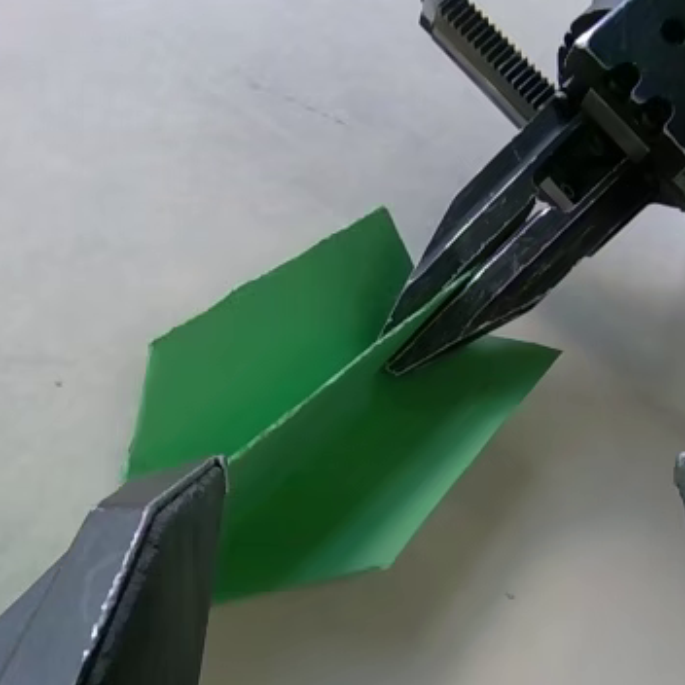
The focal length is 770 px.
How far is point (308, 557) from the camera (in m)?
0.16
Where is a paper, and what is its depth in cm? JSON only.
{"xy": [345, 454], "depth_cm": 17.4}
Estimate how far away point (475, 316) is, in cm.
17.8
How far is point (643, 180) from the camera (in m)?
0.17
